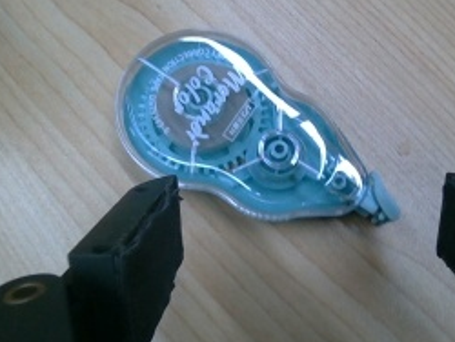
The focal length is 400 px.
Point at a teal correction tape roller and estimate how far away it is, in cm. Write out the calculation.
Pixel: (244, 131)
Endpoints: (137, 55), (319, 217)
Size in the image = √((319 - 137)² + (217 - 55)²) = 244 px
Physical size ≈ 7.5 cm
Distance from the camera = focal length · physical size / size in the image = 400 · 7.5 / 244 = 12.3 cm
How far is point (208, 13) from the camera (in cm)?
14.4
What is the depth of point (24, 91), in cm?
13.2
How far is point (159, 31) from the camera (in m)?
0.14
